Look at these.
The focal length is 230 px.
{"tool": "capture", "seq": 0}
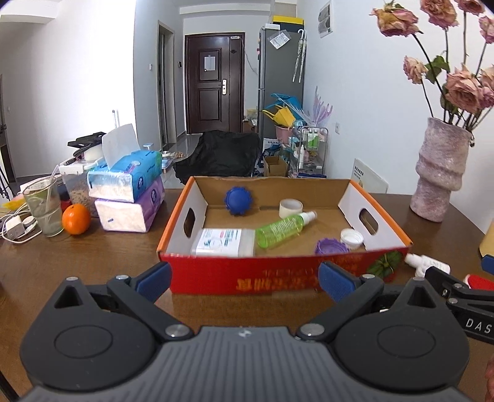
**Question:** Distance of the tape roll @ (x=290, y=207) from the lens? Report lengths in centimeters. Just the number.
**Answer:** 45.1

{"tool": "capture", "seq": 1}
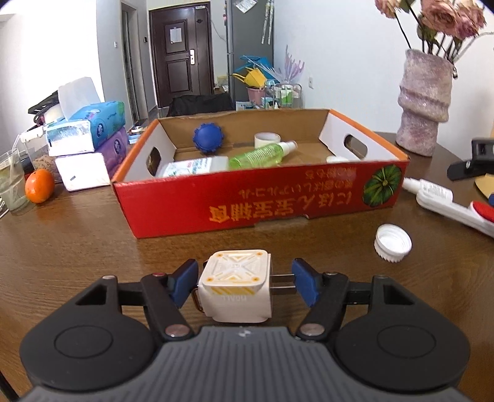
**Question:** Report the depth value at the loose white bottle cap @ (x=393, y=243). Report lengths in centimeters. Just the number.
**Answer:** 19.5

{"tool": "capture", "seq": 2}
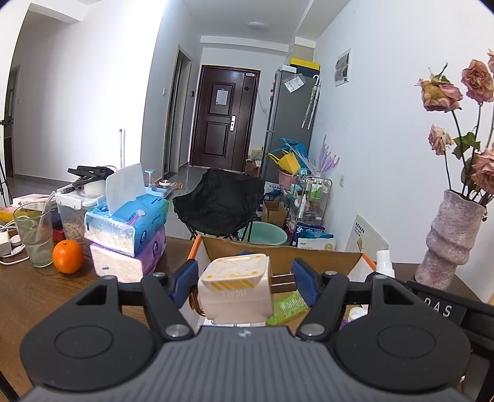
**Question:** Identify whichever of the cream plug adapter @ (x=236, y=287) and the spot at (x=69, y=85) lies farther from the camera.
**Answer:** spot at (x=69, y=85)

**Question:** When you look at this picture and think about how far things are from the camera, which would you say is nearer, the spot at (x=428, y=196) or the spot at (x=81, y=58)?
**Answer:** spot at (x=428, y=196)

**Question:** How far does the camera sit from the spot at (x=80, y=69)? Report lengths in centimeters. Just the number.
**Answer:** 198.3

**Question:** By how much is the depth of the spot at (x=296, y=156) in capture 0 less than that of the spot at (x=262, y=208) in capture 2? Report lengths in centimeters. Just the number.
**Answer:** 47.7

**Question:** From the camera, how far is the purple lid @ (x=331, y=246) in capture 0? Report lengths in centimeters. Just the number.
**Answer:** 33.7

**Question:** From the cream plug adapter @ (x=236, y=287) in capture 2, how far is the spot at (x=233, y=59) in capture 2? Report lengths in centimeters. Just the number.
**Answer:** 475.3

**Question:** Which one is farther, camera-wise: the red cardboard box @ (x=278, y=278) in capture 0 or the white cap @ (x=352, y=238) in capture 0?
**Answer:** white cap

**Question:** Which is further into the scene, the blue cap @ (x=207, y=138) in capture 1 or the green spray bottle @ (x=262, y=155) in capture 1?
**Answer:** blue cap

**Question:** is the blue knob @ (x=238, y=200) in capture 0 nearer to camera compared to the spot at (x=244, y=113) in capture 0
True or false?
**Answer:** True.

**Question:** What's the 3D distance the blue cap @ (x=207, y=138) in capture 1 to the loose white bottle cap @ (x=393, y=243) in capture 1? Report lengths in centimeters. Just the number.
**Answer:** 31.2

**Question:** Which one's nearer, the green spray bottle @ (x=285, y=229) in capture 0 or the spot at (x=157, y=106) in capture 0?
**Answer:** green spray bottle @ (x=285, y=229) in capture 0

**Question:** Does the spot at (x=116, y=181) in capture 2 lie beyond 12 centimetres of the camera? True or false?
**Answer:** True.

